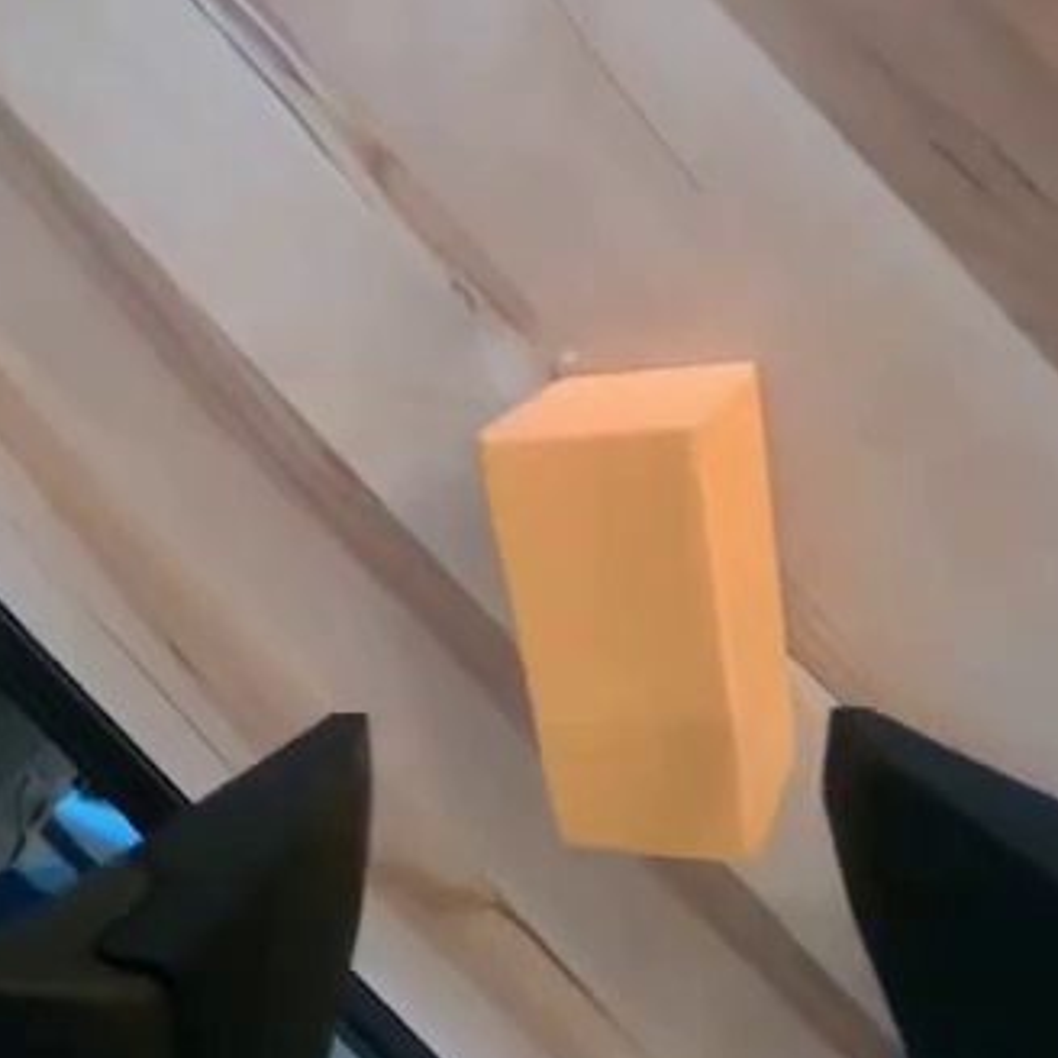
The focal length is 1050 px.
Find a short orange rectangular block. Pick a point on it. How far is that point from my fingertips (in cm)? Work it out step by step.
Where the fingertips would meet: at (609, 756), depth ~ 10.9 cm
Short orange rectangular block: at (649, 604), depth ~ 12.9 cm
Ahead = object depth - fingertip depth = 12.9 - 10.9 = 2.0 cm
Right of the fingertips ~ 0.7 cm
Down from the fingertips ~ -1.5 cm
Straight-line distance = sqrt(ahead**2 + right**2 + down**2) = sqrt(2.0**2 + 0.7**2 + (-1.5)**2) = 2.6 cm
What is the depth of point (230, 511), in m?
0.191
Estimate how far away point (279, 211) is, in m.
0.162
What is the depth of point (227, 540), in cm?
19.4
